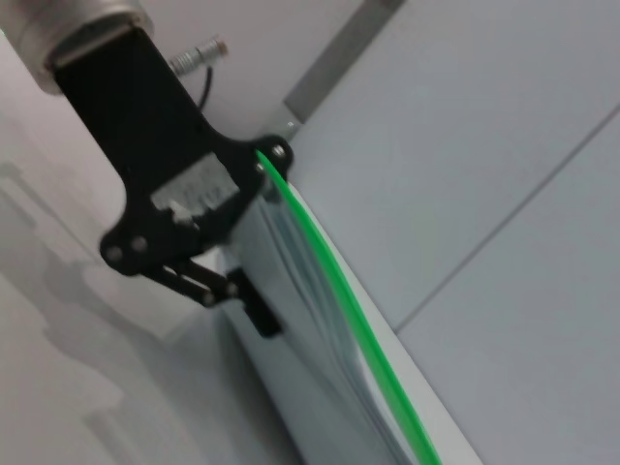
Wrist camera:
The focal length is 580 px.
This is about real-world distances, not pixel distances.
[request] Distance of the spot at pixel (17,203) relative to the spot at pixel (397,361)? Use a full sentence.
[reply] The spot at pixel (17,203) lies at a distance from the spot at pixel (397,361) of about 35.6cm.
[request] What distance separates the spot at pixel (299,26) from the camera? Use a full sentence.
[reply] From where the picture was taken, the spot at pixel (299,26) is about 84.3cm away.
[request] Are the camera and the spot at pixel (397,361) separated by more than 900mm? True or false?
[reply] False.
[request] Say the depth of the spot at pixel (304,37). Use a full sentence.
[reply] From the viewpoint of this photo, the spot at pixel (304,37) is 85.7cm away.
